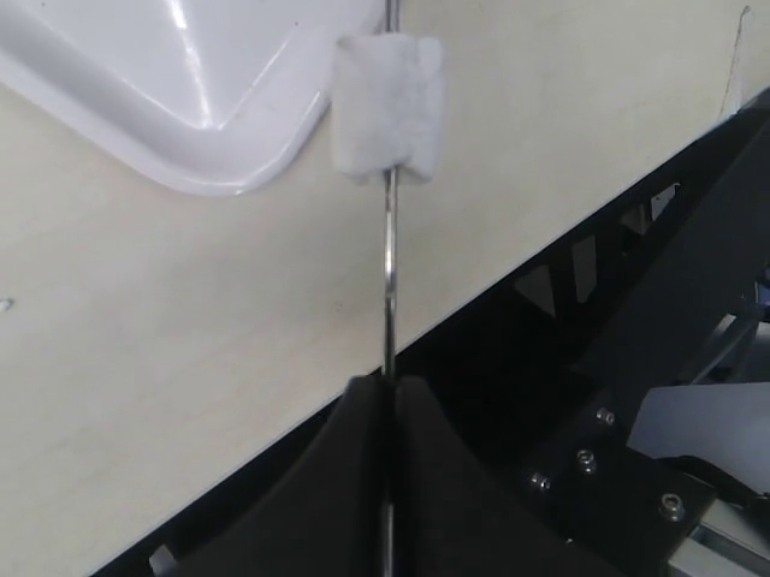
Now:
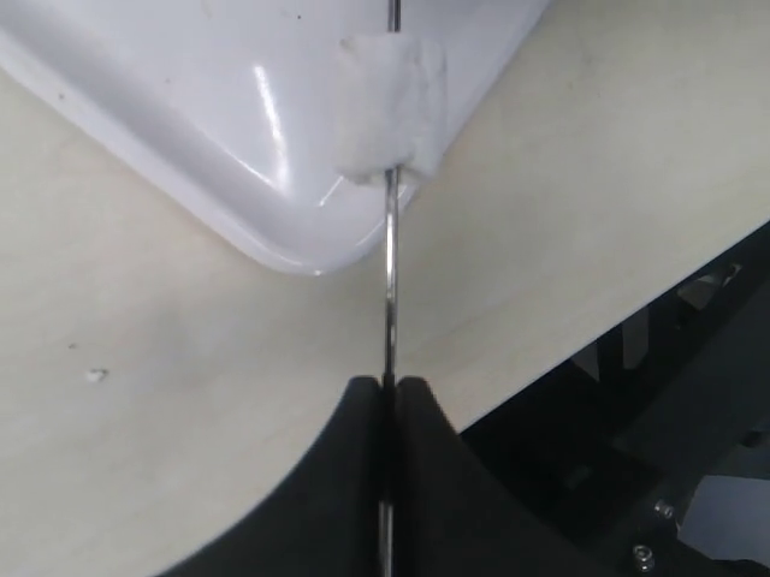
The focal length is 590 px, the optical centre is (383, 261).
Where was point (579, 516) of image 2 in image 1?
[525, 429]
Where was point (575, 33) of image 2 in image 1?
out of view
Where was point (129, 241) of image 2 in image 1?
[22, 167]
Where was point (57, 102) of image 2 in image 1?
out of view
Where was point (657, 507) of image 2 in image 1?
[599, 415]
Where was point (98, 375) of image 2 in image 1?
[4, 304]
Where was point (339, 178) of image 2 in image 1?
[243, 99]
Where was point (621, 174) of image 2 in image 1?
[542, 93]
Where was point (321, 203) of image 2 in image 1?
[226, 125]
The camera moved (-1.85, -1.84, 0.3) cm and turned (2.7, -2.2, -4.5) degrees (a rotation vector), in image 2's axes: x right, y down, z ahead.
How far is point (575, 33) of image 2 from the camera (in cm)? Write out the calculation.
Match in image 1: out of view, so can't triangulate
Depth by eye ≈ 23.4 cm
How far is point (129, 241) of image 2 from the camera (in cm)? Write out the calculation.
Match in image 1: (22, 167)
Lens distortion: small
With the camera's turn undone = (22, 167) rotated by (-2.7, 2.2, 4.5) degrees = (62, 171)
Disparity in y = 171 − 241 = -70 px
Pixels from centre = 171 − 261 = -90 px
Depth = (focal length × move down − pixels from centre × move ahead) / disparity = (590 × (-1.84) − (-90) × 0.3) / (-70) = (-1085.6 − (-27)) / (-70) = -1058.6 / (-70) = 15.1 cm
